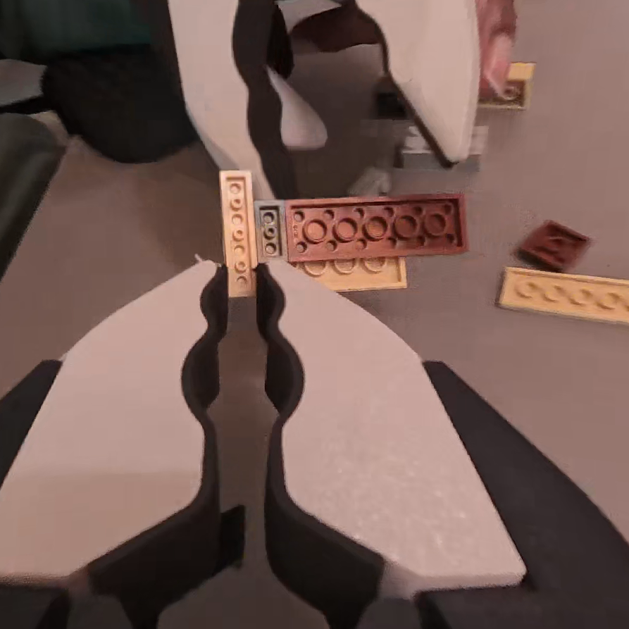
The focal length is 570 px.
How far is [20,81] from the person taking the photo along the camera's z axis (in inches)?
18.85

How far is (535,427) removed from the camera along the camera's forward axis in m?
0.184

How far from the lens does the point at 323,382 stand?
0.303ft

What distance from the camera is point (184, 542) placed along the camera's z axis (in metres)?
0.069

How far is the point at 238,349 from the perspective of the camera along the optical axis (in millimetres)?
223

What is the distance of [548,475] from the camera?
0.264 feet

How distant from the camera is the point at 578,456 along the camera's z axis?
17.7 cm

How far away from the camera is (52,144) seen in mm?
340
